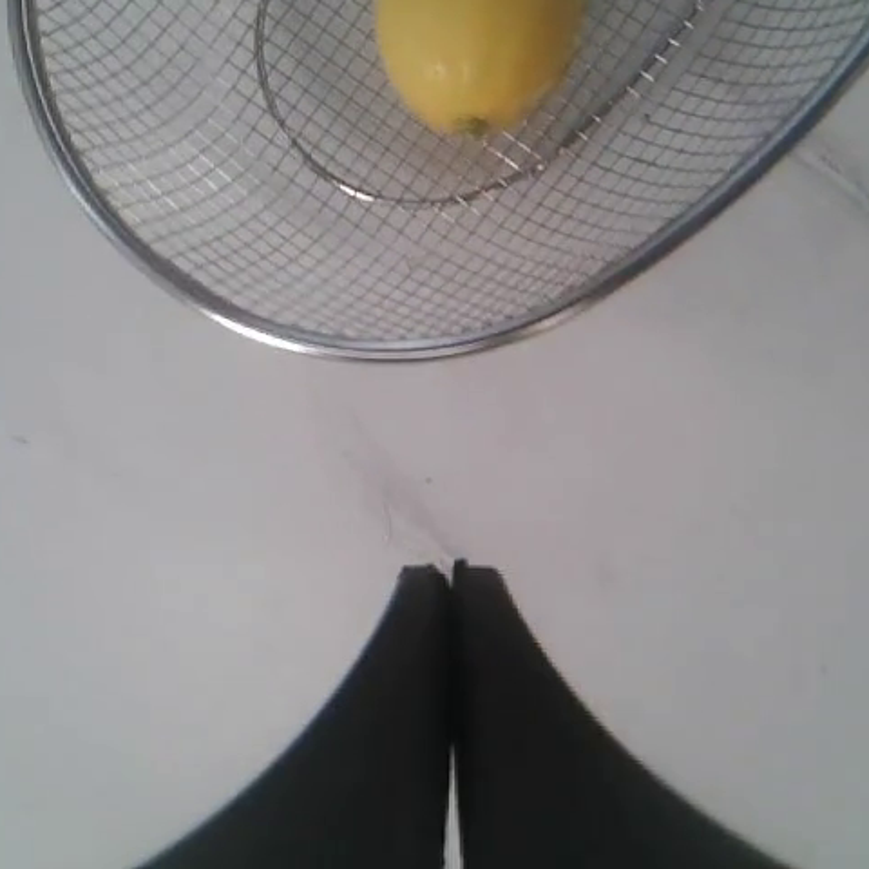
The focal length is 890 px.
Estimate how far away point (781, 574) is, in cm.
28.4
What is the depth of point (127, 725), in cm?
29.8
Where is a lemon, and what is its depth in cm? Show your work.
Location: (469, 64)
Endpoints: (386, 67), (567, 67)
Span in pixels = 567 - 386 = 181 px
Actual span ≈ 4.9 cm
Depth = focal length × actual span / span in pixels = 890 × 4.9 / 181 = 24.1 cm
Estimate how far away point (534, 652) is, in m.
0.092
